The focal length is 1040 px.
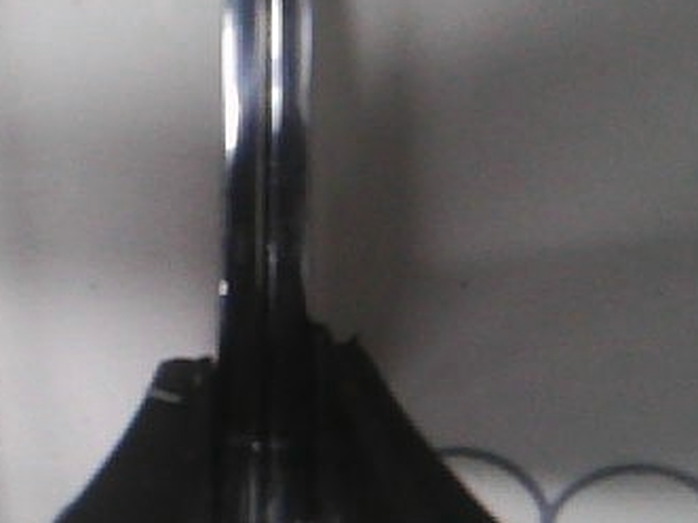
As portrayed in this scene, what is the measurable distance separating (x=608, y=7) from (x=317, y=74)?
0.106 feet

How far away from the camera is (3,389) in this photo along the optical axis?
140 millimetres

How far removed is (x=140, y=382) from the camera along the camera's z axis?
13.8 centimetres

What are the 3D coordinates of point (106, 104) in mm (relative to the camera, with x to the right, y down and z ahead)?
(-29, -19, 122)

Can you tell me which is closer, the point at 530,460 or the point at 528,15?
the point at 528,15

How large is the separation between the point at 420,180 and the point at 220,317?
0.094ft

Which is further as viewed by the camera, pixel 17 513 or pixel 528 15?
pixel 17 513

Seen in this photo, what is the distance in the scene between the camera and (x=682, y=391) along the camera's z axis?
0.428 feet

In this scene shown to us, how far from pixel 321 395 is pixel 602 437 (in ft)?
0.148

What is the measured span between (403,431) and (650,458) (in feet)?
0.164

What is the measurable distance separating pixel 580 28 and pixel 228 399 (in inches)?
2.34

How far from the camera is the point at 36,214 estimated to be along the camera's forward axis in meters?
0.129

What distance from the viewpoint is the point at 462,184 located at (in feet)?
0.402

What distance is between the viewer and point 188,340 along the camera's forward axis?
13.4 centimetres

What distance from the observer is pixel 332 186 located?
0.124 metres

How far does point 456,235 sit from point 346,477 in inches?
1.63

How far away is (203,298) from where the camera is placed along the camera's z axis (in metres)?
0.132

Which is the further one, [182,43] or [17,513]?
[17,513]

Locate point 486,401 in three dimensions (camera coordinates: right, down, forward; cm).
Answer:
(1.7, 1.7, 13.4)

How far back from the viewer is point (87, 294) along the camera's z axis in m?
0.133

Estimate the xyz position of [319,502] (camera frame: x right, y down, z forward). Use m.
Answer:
(-0.003, 0.024, 0.109)
